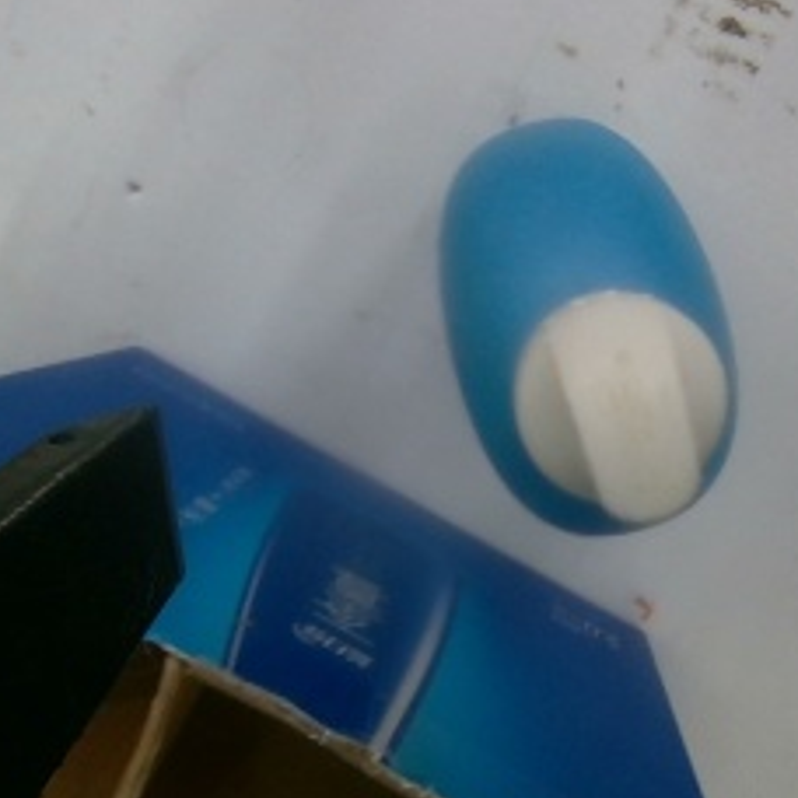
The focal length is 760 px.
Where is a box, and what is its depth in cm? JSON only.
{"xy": [474, 684], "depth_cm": 21.2}
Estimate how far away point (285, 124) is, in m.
0.290
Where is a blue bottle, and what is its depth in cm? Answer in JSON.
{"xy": [589, 337], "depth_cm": 11.4}
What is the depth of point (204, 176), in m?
0.295
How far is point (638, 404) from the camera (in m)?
0.109
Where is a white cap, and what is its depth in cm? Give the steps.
Pixel: (617, 383)
Edges: (527, 347), (713, 451)
Apparent span = √((713 − 527)² + (451 − 347)²) = 213 px
Actual span ≈ 3.2 cm
Depth = focal length × actual span ÷ apparent span = 760 × 3.2 ÷ 213 = 11.4 cm
